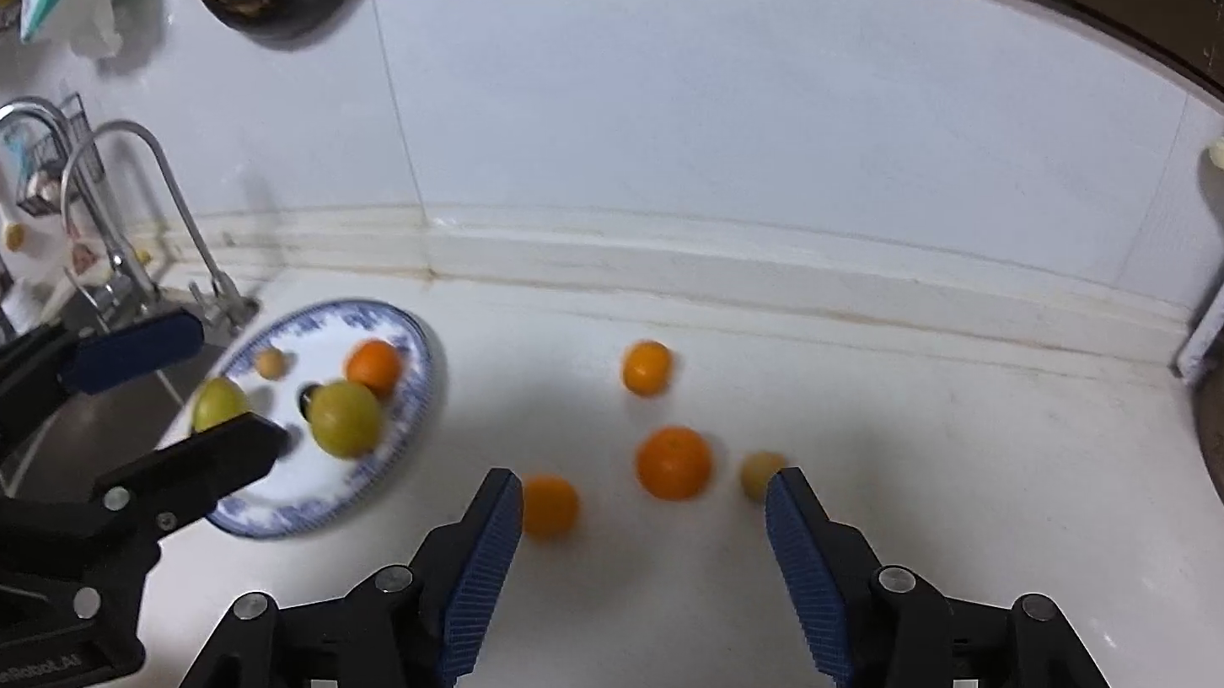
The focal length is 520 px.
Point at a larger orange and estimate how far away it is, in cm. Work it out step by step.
Location: (676, 464)
Endpoints: (635, 462), (713, 462)
Span in the image = 713 - 635 = 78 px
Real span ≈ 4.0 cm
Depth = focal length · real span / span in the image = 520 · 4.0 / 78 = 26.7 cm
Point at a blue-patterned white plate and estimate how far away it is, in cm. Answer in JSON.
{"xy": [306, 486], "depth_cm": 27.0}
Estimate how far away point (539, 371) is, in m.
0.34
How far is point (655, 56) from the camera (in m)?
0.28
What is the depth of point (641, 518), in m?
0.27
